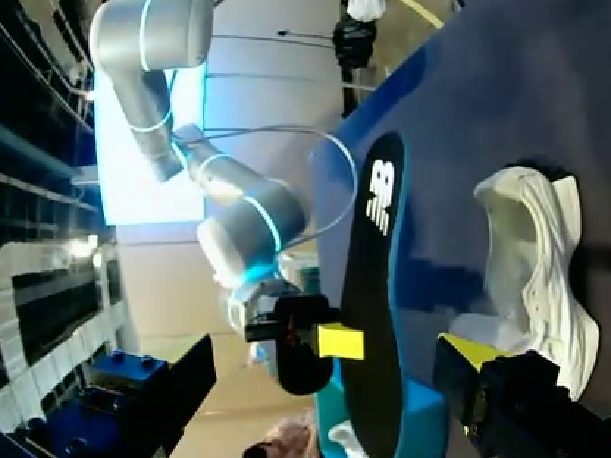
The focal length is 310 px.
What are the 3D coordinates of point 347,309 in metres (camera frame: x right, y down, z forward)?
(0.033, 0.064, 0.240)

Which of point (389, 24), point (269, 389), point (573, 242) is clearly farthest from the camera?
point (269, 389)

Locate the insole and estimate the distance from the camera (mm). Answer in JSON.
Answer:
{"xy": [366, 288], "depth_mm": 217}

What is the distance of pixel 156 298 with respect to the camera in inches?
84.15

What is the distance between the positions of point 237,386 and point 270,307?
8.370 ft

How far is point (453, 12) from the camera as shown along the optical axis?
1.199 m

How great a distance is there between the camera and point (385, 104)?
0.623 m

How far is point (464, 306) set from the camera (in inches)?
16.95

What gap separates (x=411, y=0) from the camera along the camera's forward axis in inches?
59.10

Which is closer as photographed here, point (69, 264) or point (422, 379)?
point (422, 379)

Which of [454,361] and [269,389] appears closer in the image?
[454,361]

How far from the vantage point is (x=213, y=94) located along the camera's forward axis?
6.837ft

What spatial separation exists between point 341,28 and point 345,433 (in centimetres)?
253.9

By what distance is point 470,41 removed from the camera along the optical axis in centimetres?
36.4

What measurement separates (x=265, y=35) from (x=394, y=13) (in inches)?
40.72

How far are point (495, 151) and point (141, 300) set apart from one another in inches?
94.72

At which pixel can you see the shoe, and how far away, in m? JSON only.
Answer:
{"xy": [535, 272], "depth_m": 0.213}

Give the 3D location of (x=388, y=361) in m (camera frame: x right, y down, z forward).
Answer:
(0.052, 0.086, 0.183)

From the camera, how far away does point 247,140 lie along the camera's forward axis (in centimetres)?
219.2
